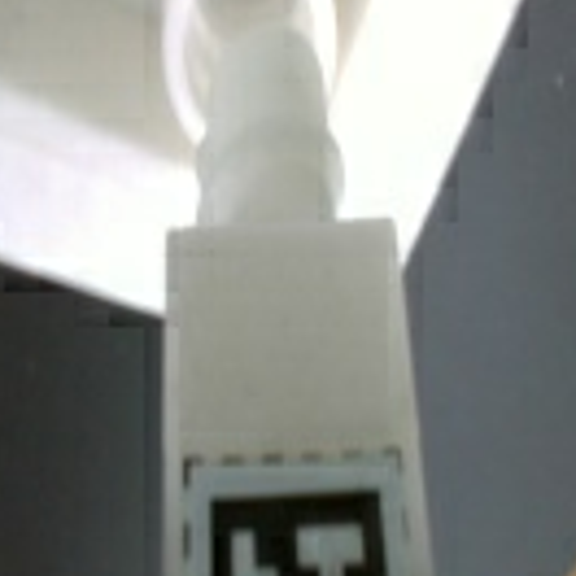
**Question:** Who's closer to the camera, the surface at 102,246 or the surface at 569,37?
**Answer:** the surface at 102,246

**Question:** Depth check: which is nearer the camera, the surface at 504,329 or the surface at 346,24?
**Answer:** the surface at 346,24

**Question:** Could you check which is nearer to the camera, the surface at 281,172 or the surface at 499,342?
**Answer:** the surface at 281,172

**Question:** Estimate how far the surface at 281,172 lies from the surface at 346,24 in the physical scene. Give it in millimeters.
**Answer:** approx. 53 millimeters

